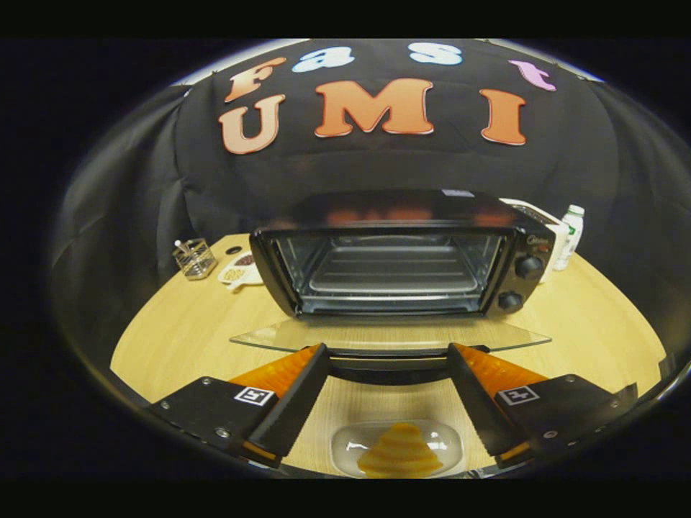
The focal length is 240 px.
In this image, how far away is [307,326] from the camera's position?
37.0 cm

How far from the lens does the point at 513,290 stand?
0.26 meters

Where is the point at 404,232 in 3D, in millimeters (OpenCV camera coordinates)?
(62, -33, 247)

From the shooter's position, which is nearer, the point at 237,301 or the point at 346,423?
the point at 346,423

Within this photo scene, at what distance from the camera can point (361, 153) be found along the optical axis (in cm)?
65.6

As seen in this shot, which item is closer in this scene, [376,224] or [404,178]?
[376,224]

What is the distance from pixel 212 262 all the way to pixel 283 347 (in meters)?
0.44

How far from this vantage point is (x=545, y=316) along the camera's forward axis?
0.29m

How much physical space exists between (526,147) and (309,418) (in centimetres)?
90.8

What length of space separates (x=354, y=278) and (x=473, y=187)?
546mm

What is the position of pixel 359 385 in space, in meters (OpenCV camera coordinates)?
(0.010, 0.179, 0.252)

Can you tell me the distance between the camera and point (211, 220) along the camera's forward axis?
94.8cm

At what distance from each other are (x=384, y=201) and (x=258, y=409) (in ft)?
1.07

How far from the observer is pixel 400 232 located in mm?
247

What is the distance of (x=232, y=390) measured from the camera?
77mm

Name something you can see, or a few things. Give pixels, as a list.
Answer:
- clear glossy dish (349, 446)
- metal wire rack (396, 270)
- food (399, 452)

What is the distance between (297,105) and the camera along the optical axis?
587 mm

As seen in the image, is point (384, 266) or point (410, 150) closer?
point (384, 266)
